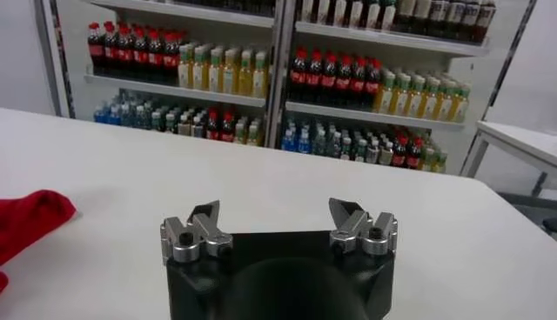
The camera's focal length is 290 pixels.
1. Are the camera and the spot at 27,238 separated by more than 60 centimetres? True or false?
false
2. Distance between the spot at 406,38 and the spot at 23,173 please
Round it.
140 centimetres
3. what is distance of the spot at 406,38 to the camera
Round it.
129 centimetres
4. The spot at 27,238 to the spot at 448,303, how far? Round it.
47 centimetres
